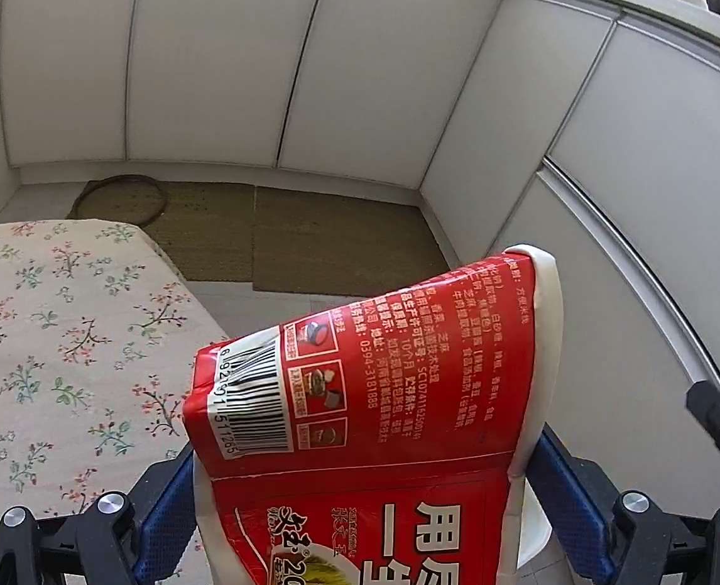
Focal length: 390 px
- Give me the range from the camera to point (518,405). Report lengths in cm. Digits only.
= 8.5
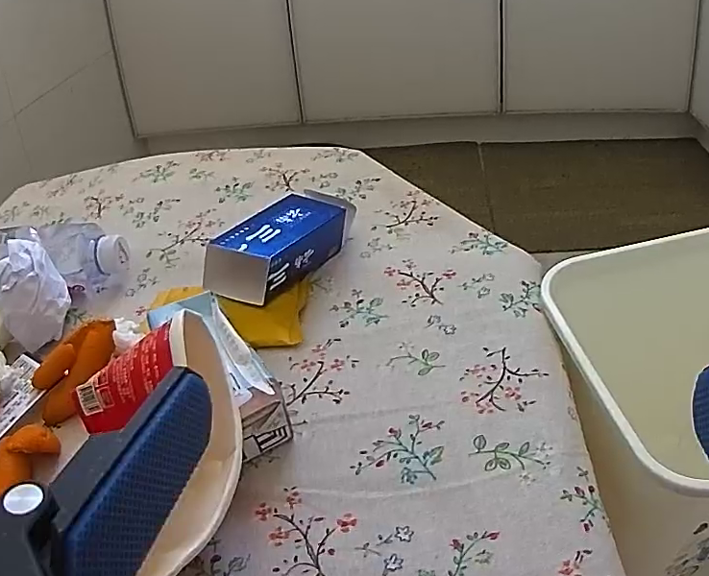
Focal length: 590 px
- Give me the range from the camera to point (412,178). Report lengths in cm. Digits only.
= 112.5
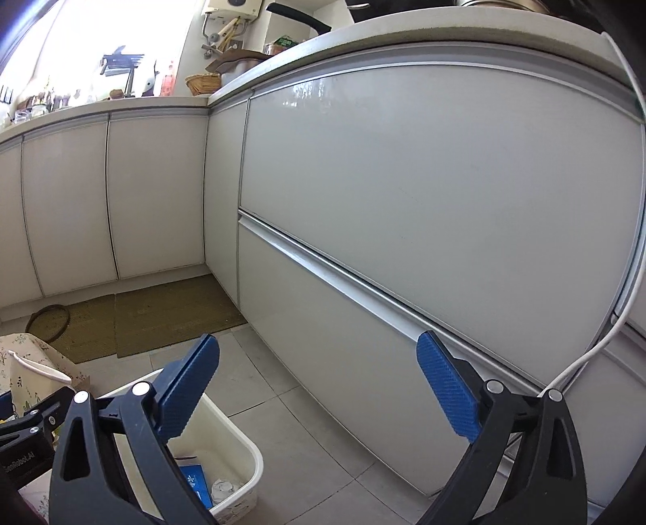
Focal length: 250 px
- Give me the range from the camera to point (220,156). Report lengths in cm. Digits only.
= 69.9
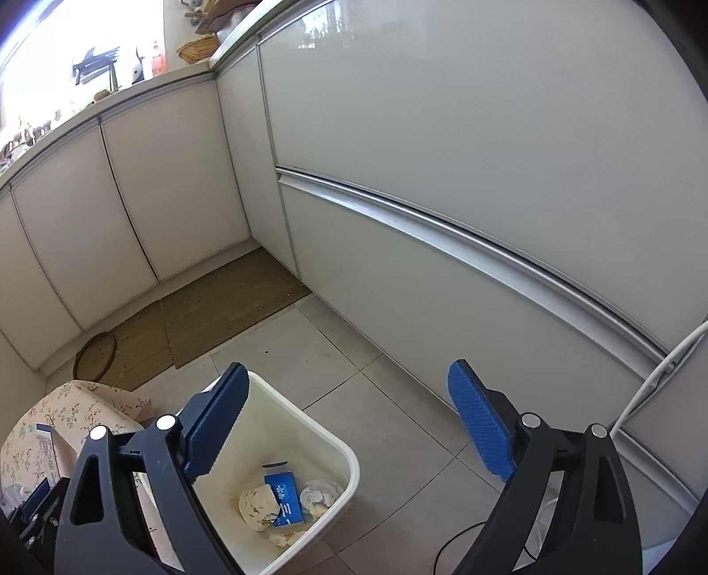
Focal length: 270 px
- Give me the range from the camera to point (441,368). Report lengths in cm. Digits only.
= 41.1
